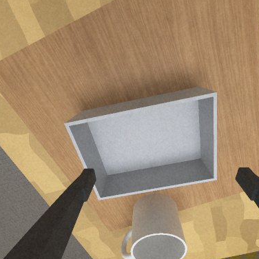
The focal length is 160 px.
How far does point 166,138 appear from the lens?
0.232 metres

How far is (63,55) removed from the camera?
0.690ft

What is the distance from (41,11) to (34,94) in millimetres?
93

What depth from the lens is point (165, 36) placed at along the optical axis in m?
0.192

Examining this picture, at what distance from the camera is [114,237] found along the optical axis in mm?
322

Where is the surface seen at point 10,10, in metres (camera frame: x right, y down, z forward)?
(-0.123, -0.123, 0.201)

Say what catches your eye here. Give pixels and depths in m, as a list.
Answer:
- bin (149, 142): 0.236 m
- mug (153, 221): 0.219 m

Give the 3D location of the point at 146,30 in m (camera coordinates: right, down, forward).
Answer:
(0.022, -0.110, 0.193)

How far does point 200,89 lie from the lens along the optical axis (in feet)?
0.606

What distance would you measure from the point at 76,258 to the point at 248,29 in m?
1.853

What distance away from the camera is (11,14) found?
20.2cm

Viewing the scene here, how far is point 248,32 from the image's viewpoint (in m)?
0.182

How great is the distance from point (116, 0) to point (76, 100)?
119 mm

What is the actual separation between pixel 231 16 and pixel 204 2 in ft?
0.110

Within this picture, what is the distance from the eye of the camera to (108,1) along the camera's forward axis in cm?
18.8
